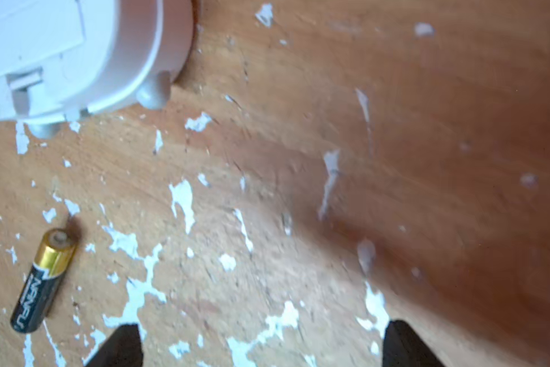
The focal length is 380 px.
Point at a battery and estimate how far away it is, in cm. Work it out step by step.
Location: (44, 283)
Endpoints: (23, 333), (66, 227)
Size in the image = √((66 - 23)² + (333 - 227)²) = 114 px
Actual size ≈ 5.3 cm
Depth = focal length · actual size / size in the image = 380 · 5.3 / 114 = 17.7 cm
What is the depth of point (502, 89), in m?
0.105
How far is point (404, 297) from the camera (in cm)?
11.9
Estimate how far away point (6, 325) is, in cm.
20.3
